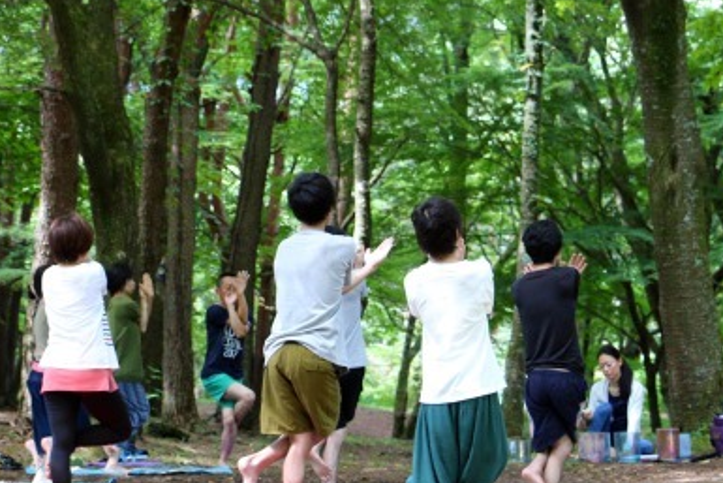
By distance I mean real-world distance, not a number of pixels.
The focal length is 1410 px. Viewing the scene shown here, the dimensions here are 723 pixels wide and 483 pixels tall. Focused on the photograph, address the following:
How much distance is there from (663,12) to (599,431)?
4.36 meters

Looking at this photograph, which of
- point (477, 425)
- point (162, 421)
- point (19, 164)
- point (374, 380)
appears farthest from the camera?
point (374, 380)

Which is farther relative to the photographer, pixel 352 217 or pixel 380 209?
pixel 380 209

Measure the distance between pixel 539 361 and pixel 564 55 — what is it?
17.3 m

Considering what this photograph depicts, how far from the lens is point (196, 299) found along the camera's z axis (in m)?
34.3

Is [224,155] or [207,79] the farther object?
[224,155]

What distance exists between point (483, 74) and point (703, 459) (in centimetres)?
1150

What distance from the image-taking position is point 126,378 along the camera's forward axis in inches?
486

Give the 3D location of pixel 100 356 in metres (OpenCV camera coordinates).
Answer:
(-1.49, 0.65, 7.98)

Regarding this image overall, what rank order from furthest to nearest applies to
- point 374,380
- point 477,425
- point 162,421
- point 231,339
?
point 374,380
point 162,421
point 231,339
point 477,425

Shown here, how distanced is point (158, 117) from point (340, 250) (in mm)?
10838

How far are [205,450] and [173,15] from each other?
5630mm

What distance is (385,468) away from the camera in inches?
510

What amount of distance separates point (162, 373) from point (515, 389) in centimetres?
449

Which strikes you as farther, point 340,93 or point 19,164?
point 340,93

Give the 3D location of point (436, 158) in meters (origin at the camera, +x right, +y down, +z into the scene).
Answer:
(1.21, -1.34, 22.94)

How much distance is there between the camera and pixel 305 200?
23.0ft

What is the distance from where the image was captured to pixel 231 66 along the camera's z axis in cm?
2427

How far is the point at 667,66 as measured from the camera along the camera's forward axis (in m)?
14.6

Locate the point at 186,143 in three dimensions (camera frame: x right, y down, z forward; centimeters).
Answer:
(-247, -138, 1987)

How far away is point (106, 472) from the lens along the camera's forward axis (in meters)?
11.5

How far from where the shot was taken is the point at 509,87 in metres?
23.3

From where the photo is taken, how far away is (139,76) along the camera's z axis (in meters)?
21.3
